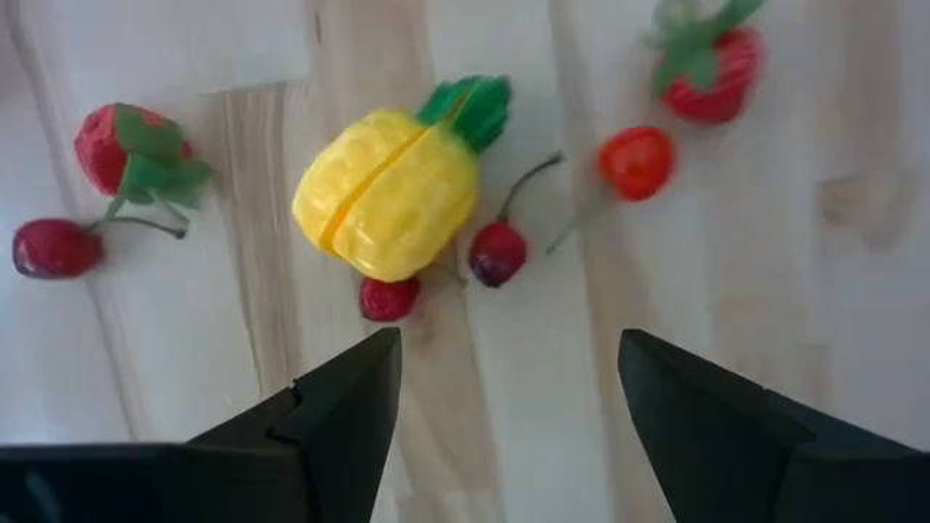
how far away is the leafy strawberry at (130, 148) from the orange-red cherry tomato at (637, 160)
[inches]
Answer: Taking depth into account, the orange-red cherry tomato at (637, 160) and the leafy strawberry at (130, 148) are 6.3 inches apart.
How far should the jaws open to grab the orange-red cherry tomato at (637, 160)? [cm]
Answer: The orange-red cherry tomato at (637, 160) has a width of 2.4 centimetres.
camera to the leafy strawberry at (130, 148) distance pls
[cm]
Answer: The depth of the leafy strawberry at (130, 148) is 14.3 centimetres.
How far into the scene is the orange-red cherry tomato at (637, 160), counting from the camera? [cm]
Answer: From the viewpoint of this photo, the orange-red cherry tomato at (637, 160) is 15.5 centimetres away.
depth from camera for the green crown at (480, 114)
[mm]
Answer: From the lens, the green crown at (480, 114) is about 147 millimetres away.
